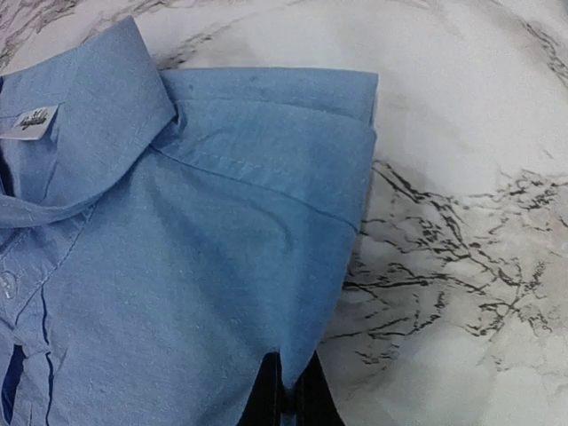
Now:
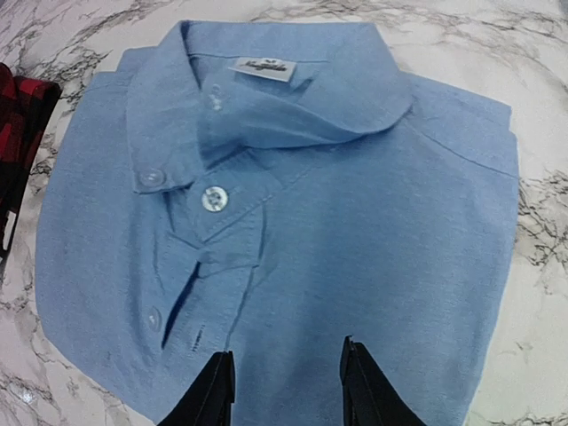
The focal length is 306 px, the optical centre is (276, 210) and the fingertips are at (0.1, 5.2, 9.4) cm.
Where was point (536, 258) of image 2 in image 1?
[481, 325]
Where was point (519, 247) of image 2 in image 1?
[449, 312]
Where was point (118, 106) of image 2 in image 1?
out of view
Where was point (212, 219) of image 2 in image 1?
[10, 305]
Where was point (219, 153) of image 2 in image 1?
[1, 237]
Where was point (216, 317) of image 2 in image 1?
[38, 399]
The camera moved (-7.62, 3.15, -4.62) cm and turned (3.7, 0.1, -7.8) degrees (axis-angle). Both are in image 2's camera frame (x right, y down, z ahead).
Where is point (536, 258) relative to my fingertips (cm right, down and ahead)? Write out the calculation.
In image 1: (481, 325)
Lens distortion: too large to triangulate
Estimated depth ≈ 13.0 cm
Right of the camera ≈ 14.9 cm
Down from the camera ≈ 2.8 cm
Offset = (right, down, depth) - fingertips = (14.9, 2.8, 13.0) - (0.1, 5.2, 9.4) = (14.8, -2.4, 3.6) cm
Between the fingers? no
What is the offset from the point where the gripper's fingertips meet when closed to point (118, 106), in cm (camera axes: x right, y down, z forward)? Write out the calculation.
In image 1: out of view, so can't triangulate
Estimated depth ≈ 16.3 cm
Right of the camera ≈ -9.7 cm
Down from the camera ≈ -6.3 cm
Offset = (right, down, depth) - fingertips = (-9.7, -6.3, 16.3) - (0.1, 5.2, 9.4) = (-9.8, -11.5, 6.9) cm
Between the fingers? no
